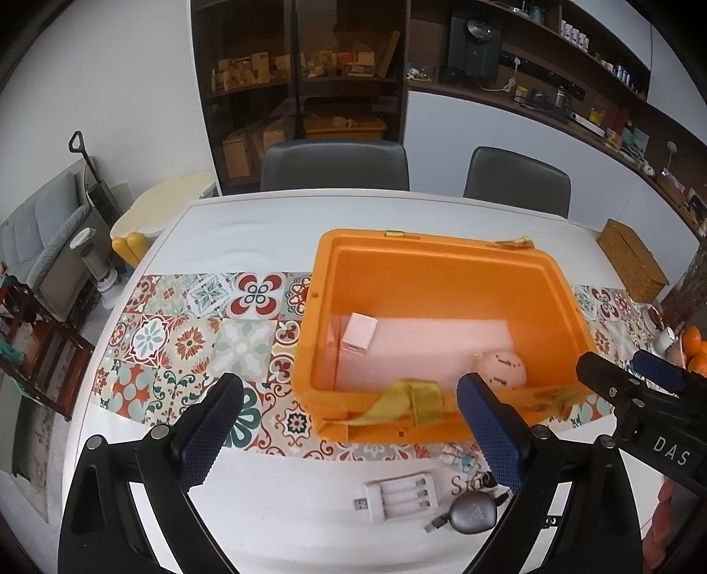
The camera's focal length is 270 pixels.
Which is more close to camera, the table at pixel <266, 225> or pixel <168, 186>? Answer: The table at pixel <266, 225> is closer to the camera.
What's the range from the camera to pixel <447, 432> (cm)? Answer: Roughly 26.7cm from the viewpoint.
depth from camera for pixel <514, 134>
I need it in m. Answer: It's 0.832m away.
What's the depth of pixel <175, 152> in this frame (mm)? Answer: About 1212mm from the camera.
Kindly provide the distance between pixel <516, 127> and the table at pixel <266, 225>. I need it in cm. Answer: roughly 107.1cm
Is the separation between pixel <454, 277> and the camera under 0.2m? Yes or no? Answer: No.
